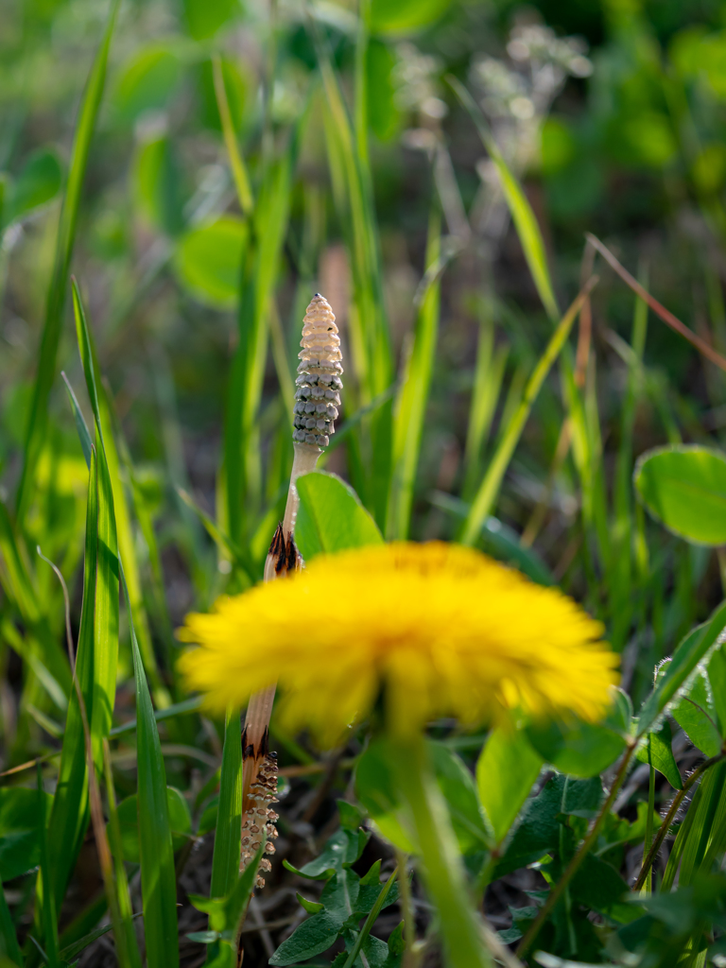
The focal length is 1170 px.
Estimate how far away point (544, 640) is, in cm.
10.8
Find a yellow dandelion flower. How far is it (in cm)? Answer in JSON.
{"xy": [400, 643], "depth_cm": 10.5}
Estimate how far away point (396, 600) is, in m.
0.106
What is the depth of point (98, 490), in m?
0.149
